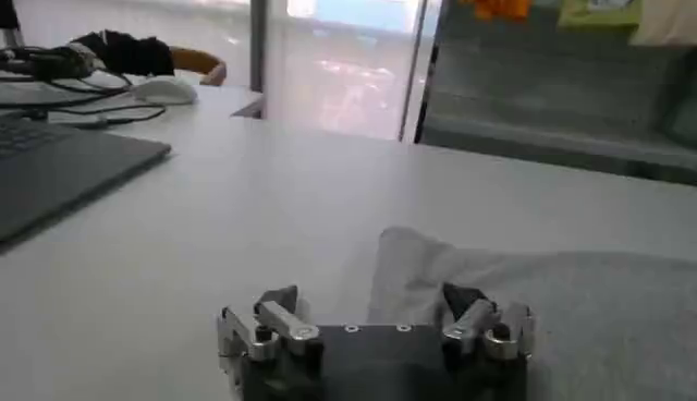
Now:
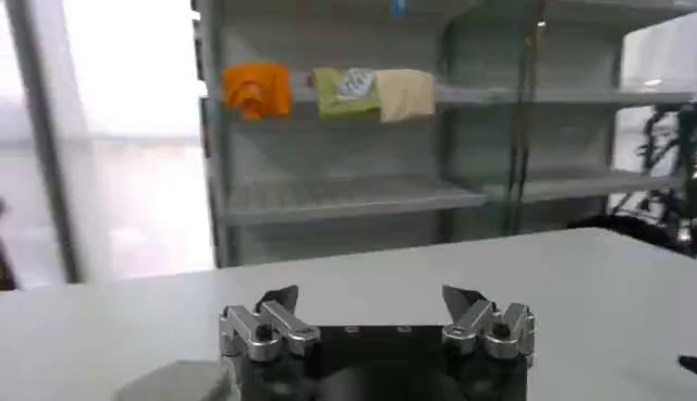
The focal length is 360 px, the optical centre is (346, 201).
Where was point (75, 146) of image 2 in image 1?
[278, 27]
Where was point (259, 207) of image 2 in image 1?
[454, 116]
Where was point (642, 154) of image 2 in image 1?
out of view
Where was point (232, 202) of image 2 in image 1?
[427, 107]
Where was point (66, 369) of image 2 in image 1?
[408, 193]
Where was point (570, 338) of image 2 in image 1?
out of view
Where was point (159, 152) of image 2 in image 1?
[349, 45]
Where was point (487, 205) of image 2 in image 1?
out of view
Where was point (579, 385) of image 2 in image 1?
out of view
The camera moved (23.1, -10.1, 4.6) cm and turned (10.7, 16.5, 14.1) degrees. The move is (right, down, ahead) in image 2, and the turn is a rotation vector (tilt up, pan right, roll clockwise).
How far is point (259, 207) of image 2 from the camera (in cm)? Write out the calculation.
In image 1: (454, 116)
Lens distortion: small
Corrected for the turn = (454, 116) rotated by (-10.7, -16.5, -14.1) degrees = (332, 177)
Shift in x = 332 − 259 = 73 px
Pixels from centre = 332 − 346 = -14 px
Depth = (focal length × move right − pixels from centre × move ahead) ÷ shift = (360 × 23.1 − (-14) × 4.6) ÷ 73 = (8316 − (-64.4)) ÷ 73 = 8380.4 ÷ 73 = 114.8 cm
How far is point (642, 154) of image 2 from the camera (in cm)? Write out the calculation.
In image 1: out of view, so can't triangulate
Depth ≈ 194.6 cm
